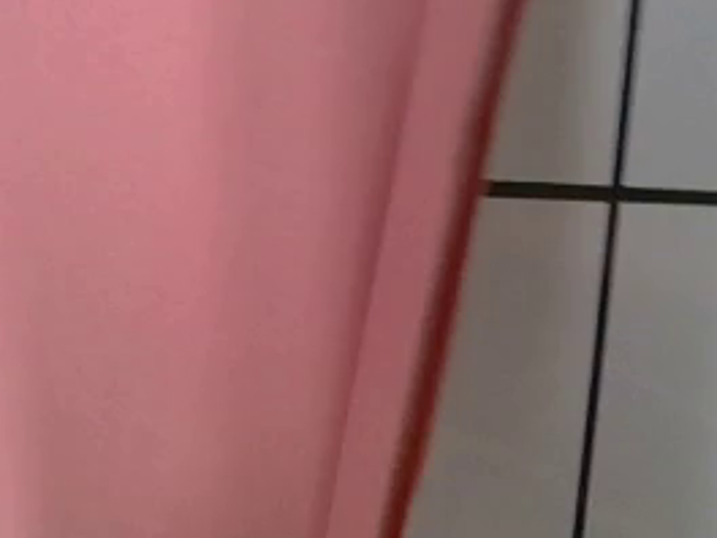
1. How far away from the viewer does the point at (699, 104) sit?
That's 27 centimetres.
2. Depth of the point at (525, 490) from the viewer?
Its depth is about 26 centimetres.
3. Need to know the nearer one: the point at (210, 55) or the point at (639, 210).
Pretty sure it's the point at (210, 55).
